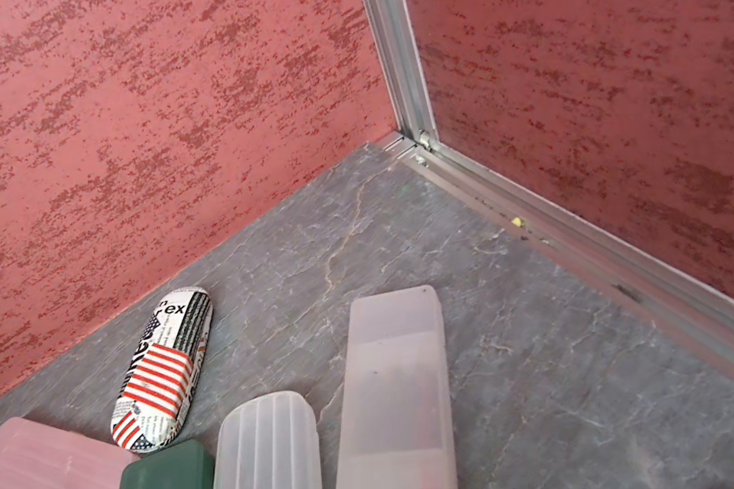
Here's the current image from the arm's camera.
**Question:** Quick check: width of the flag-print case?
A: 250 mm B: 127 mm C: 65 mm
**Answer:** C

